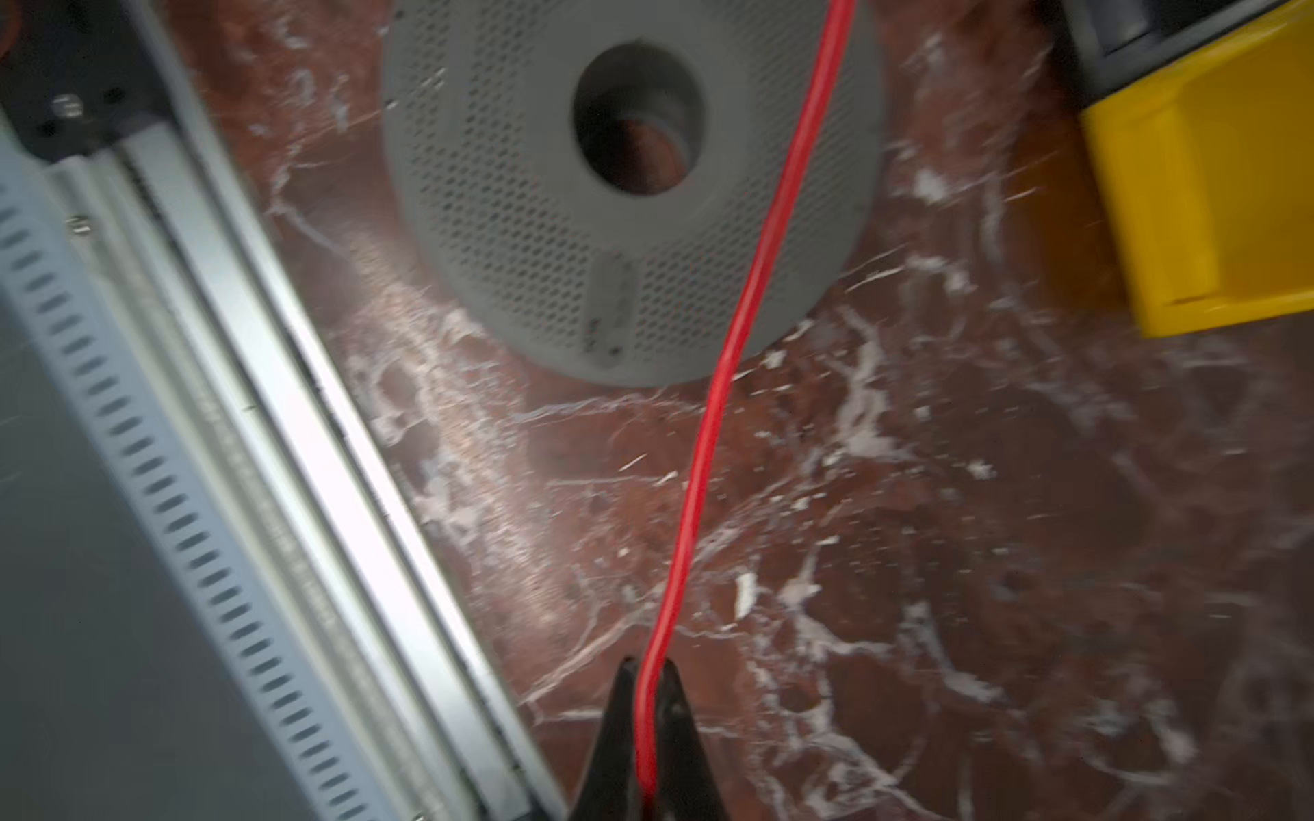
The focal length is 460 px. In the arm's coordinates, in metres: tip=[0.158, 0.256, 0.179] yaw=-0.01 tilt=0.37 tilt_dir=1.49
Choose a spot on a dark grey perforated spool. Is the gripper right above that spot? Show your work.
Dark grey perforated spool: at (512, 213)
Spot straight below the gripper: (627, 476)
Gap right in the picture: about -0.046 m
Gap up in the picture: about 0.117 m
Picture right, in the arm's axes = (cos(yaw), sin(yaw)) = (cos(-0.01), sin(-0.01)) = (1.000, -0.010)
Picture up, in the arm's axes = (-sin(yaw), cos(yaw)) = (0.010, 1.000)
Move = gap right * picture right + gap up * picture up = -0.046 * (1.000, -0.010) + 0.117 * (0.010, 1.000) = (-0.045, 0.117) m
Target = tip + move = (0.158, 0.256) + (-0.045, 0.117) = (0.113, 0.373) m
Length of the move = sqrt((-0.045)^2 + 0.117^2) = 0.125 m
Lined up (within 0.02 m)? 0.125 >= 0.02, so no
